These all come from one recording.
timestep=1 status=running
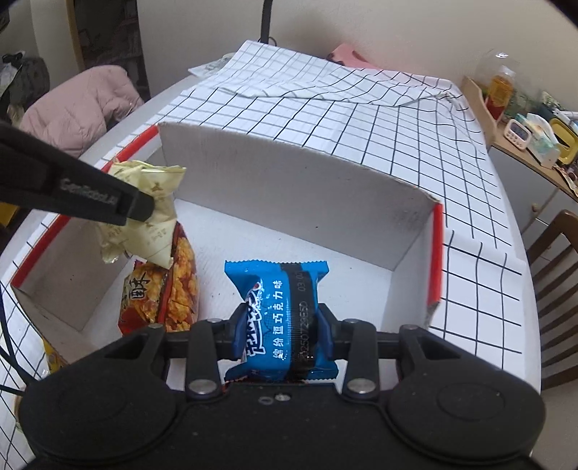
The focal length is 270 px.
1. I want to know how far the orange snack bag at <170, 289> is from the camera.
The depth of the orange snack bag at <170, 289> is 175 mm.
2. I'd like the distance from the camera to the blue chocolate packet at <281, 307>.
The estimated depth of the blue chocolate packet at <281, 307> from the camera is 130 mm.
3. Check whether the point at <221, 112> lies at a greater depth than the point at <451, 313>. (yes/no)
yes
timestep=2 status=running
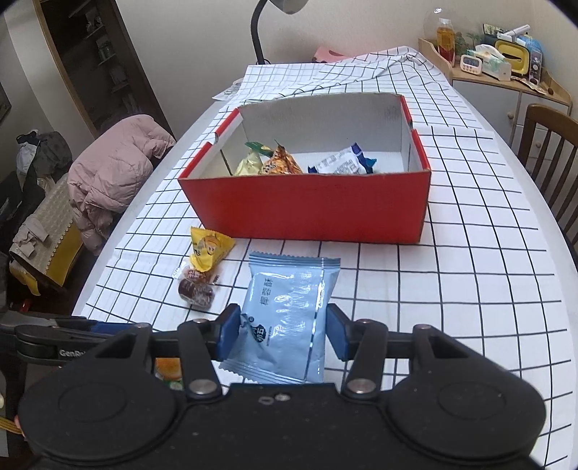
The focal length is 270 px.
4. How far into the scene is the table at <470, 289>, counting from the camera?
The table at <470, 289> has a depth from the camera of 240 mm.
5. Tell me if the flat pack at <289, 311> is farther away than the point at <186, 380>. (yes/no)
yes
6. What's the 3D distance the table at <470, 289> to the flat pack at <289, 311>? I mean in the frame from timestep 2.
The Euclidean distance from the table at <470, 289> to the flat pack at <289, 311> measures 224 mm.
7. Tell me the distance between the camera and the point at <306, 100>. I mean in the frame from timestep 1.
Looking through the camera, the point at <306, 100> is about 497 mm away.
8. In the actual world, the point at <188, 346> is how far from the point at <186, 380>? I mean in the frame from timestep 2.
The straight-line distance between the point at <188, 346> and the point at <186, 380> is 20 mm.
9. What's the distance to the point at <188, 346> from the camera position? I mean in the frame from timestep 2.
Seen from the camera, the point at <188, 346> lies at a depth of 76 mm.
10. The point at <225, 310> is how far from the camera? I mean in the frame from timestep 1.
The z-distance from the camera to the point at <225, 310> is 239 mm.
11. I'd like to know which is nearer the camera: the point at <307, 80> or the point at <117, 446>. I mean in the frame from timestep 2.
Depth-wise, of the point at <307, 80> and the point at <117, 446>, the nearer is the point at <117, 446>.
